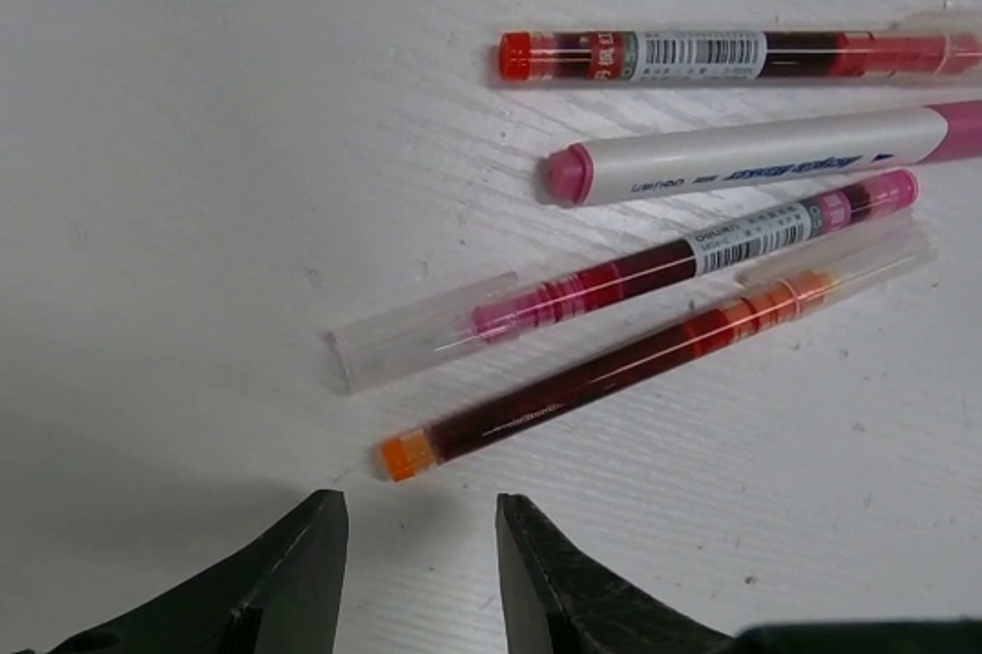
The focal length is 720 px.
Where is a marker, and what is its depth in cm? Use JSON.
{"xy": [614, 170], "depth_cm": 15.8}
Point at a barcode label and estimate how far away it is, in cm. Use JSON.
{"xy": [667, 53], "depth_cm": 15.5}
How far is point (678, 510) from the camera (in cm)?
18.0
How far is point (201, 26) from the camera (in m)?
0.145
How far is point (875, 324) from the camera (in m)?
0.179
